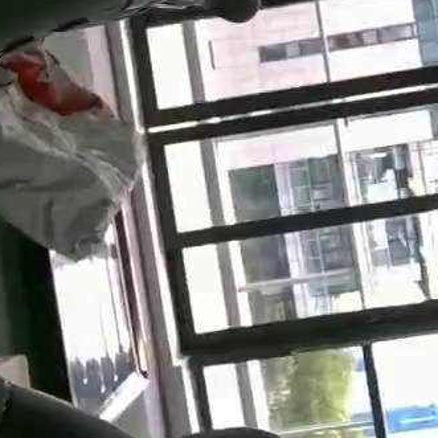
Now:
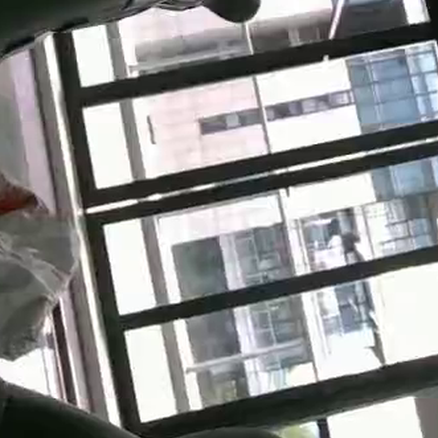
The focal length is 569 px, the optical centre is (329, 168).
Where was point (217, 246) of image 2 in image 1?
[272, 174]
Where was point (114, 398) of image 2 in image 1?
[171, 310]
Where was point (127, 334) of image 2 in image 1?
[185, 251]
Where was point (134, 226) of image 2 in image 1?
[193, 149]
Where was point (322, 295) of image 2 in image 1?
[372, 228]
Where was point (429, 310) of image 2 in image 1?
out of view
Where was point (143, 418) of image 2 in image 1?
[197, 330]
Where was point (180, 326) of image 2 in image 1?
[234, 247]
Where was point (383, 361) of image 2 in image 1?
[428, 296]
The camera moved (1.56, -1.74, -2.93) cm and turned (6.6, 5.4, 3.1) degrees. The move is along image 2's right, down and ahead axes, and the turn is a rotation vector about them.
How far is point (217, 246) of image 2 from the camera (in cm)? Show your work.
Match in image 1: (272, 174)
Lens distortion: small
Without the rotation = (272, 174) rotated by (-6.6, -5.4, -3.1) degrees = (219, 245)
Shift in x = 219 − 217 = 2 px, too small to triangulate
Estimated depth ≈ 273.8 cm
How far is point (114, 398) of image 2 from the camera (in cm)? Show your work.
Match in image 1: (171, 310)
Lens distortion: small
Without the rotation = (171, 310) rotated by (-6.6, -5.4, -3.1) degrees = (115, 398)
Shift in x = 115 − 114 = 1 px, too small to triangulate
Estimated depth ≈ 260.1 cm
